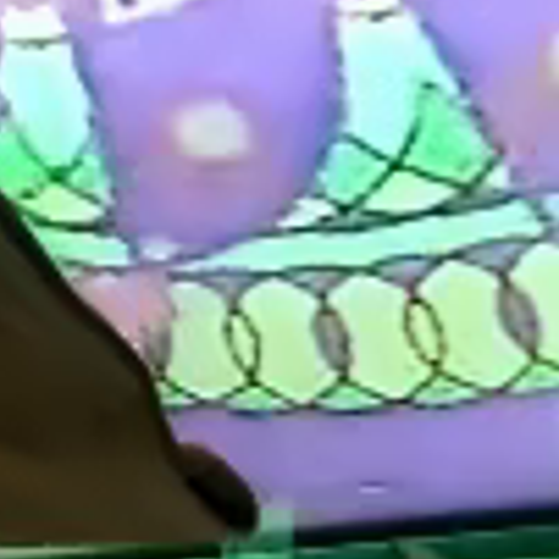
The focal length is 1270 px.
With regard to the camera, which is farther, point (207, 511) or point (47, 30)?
point (207, 511)

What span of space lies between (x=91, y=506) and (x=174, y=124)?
0.341ft

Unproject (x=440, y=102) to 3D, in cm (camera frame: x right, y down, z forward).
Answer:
(2.3, -2.5, 18.9)

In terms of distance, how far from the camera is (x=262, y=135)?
0.194 m

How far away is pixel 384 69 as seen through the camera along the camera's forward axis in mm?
185

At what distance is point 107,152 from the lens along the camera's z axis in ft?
0.646

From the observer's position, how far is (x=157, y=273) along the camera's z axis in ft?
0.706

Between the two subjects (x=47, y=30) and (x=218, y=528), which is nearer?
(x=47, y=30)

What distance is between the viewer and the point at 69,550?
27.7cm

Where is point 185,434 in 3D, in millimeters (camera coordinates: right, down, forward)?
(-18, 30, 246)

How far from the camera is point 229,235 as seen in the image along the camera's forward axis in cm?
20.8

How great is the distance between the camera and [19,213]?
206 millimetres

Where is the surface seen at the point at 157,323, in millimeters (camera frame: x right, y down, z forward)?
(-21, 8, 224)

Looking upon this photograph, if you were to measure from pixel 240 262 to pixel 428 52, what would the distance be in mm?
49

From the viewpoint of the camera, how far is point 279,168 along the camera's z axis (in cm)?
19.9

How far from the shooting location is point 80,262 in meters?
0.214

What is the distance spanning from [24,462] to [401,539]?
0.080 m

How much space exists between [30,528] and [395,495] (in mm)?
80

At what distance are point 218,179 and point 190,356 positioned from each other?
0.042 metres

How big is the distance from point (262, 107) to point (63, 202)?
3.7cm
